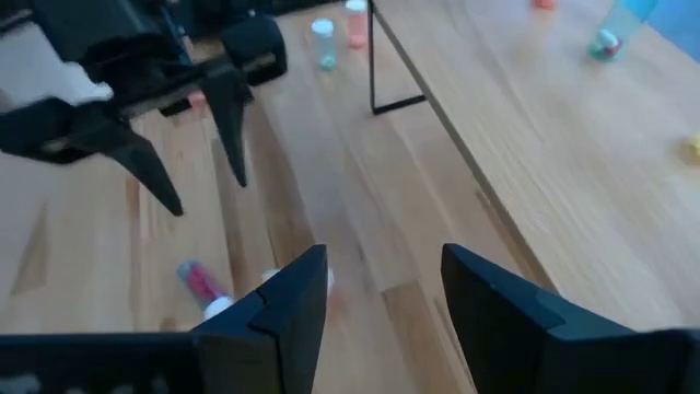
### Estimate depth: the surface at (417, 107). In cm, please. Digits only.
45.2

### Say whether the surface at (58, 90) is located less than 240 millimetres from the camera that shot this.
no

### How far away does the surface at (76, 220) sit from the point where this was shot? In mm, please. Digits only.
390

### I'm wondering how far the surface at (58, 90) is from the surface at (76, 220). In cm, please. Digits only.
16.7

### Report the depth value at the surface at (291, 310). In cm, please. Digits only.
6.6

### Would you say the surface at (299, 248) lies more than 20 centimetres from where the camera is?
yes

